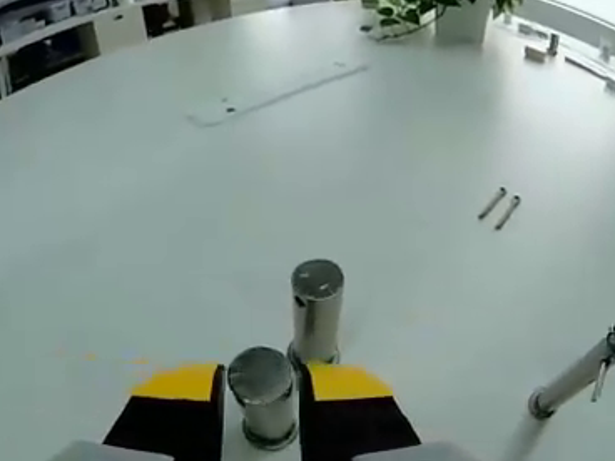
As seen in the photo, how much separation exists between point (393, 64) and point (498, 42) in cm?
51.8

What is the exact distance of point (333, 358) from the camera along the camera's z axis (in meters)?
0.17

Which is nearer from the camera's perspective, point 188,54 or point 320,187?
point 320,187

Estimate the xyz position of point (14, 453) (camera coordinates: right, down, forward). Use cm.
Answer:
(-14.5, 12.2, 10.8)

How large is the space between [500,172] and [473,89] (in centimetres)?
23.2

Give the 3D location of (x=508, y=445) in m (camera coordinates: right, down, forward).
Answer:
(0.103, 0.105, 0.130)

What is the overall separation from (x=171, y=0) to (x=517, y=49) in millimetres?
3823

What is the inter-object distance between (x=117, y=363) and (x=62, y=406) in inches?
1.64

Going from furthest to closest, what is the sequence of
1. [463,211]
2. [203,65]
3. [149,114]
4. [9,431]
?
[203,65] > [149,114] > [463,211] > [9,431]

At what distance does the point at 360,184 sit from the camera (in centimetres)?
27.8

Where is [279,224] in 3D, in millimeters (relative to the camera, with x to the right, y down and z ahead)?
(-19, -4, 243)

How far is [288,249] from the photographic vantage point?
226 mm

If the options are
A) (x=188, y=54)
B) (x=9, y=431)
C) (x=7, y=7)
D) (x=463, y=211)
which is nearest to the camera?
(x=9, y=431)

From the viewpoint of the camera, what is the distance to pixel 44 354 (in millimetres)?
156

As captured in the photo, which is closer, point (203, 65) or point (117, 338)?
point (117, 338)

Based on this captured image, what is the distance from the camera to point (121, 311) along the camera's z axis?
18.5cm

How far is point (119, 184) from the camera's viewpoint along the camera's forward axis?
0.28m

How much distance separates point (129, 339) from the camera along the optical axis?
172mm

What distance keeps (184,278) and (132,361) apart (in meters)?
0.06

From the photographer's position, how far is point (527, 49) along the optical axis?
0.67 meters

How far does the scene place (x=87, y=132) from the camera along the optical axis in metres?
0.36

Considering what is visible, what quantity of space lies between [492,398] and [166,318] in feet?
0.60

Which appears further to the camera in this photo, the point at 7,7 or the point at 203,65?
the point at 7,7
